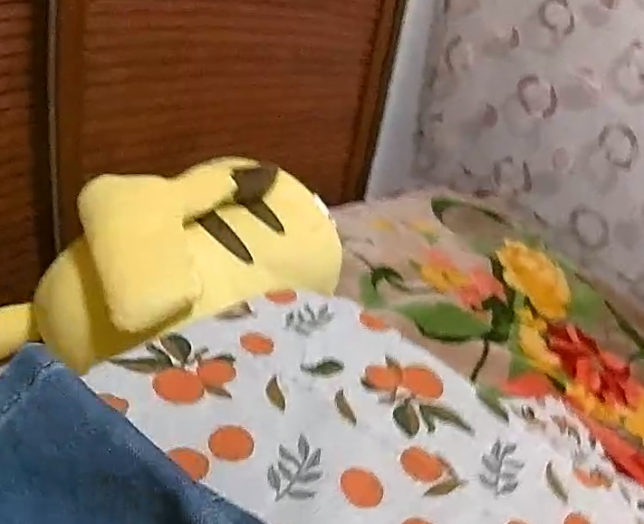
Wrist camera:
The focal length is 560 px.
Measure how far the floral blanket seen at 633,383 and pixel 18,58 are from each other.
109.3 cm
Measure how far pixel 515,128 and pixel 610,213 are from each other.
43.7 cm
Measure how far pixel 292,480 and pixel 477,394 are from each other.
12.9 cm
Measure how far pixel 603,466 and pixel 601,219 are from each other.
131.9 cm
Please tell me the depth of the floral blanket seen at 633,383 as seen from the camera.
92.6 cm
Pixel 477,394 or pixel 601,219, farther from camera?
pixel 601,219
Which one is deeper in the image, pixel 292,480 or pixel 603,466?
pixel 603,466
